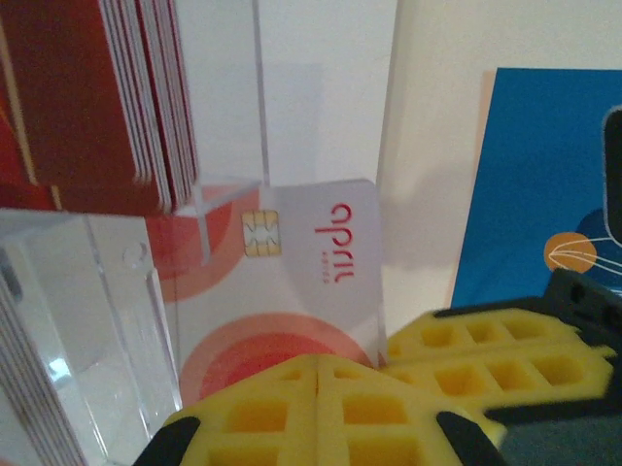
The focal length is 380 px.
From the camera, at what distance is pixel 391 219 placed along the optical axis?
600mm

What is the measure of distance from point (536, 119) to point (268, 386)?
53.5 cm

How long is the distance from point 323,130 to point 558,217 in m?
0.356

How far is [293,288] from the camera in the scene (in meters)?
0.093

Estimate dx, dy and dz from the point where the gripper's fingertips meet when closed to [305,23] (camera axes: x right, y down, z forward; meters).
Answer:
(-0.006, -0.199, 0.204)

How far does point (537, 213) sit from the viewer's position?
1.674 feet

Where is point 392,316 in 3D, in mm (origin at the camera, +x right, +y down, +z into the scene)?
(135, 140, 641)

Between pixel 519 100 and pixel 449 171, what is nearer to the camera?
pixel 519 100

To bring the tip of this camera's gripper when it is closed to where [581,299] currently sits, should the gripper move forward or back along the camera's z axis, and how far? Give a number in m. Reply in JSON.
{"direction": "forward", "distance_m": 0.035}

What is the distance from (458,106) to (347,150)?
0.211 m

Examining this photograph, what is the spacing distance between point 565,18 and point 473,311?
0.490 meters

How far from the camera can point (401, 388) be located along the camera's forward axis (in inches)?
2.82

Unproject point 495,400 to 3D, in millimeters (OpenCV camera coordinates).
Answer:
(43, 40, 89)

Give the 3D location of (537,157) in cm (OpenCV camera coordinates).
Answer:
(29.5, -9.7, 49.4)

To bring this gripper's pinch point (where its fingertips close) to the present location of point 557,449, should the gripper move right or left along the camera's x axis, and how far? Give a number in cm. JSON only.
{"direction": "right", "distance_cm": 5.3}

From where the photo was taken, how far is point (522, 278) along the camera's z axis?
0.539 m

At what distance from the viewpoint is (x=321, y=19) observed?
1.019 feet

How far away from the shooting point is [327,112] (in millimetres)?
353

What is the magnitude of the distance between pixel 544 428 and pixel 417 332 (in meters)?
0.042

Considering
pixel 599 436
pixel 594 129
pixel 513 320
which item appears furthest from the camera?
pixel 594 129

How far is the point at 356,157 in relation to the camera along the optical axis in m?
0.439

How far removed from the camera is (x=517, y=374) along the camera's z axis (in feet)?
0.322

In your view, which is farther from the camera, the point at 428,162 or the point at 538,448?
the point at 428,162

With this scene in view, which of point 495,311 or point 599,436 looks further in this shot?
point 495,311

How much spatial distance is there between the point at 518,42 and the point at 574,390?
0.509m

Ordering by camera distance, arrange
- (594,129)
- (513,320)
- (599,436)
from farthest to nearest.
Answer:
(594,129) → (513,320) → (599,436)

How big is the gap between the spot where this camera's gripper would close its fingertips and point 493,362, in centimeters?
4.8
